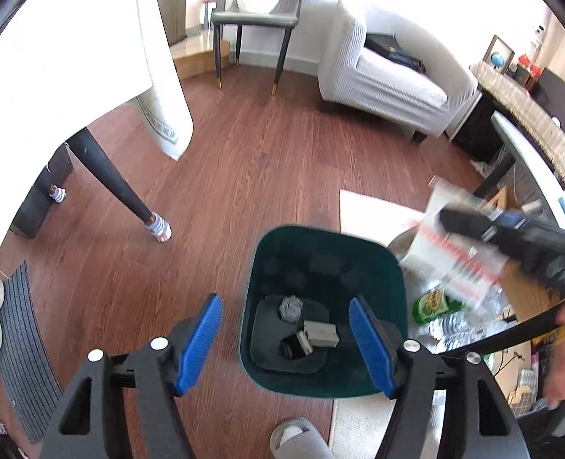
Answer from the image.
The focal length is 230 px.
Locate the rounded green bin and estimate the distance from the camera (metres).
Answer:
(324, 279), 0.468 meters
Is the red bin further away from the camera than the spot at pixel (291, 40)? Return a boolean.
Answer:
I can't spot any red bin.
